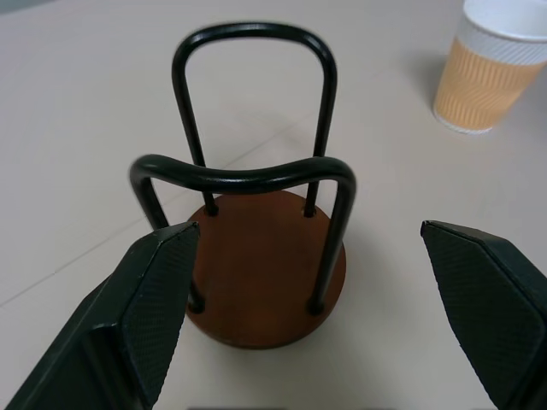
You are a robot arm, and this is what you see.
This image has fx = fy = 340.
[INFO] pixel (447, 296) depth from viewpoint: 9.0 cm
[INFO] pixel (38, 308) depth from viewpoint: 19.6 cm
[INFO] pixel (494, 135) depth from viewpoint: 28.6 cm
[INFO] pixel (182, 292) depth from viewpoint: 8.9 cm
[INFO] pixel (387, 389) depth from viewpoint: 15.9 cm
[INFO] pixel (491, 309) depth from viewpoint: 7.0 cm
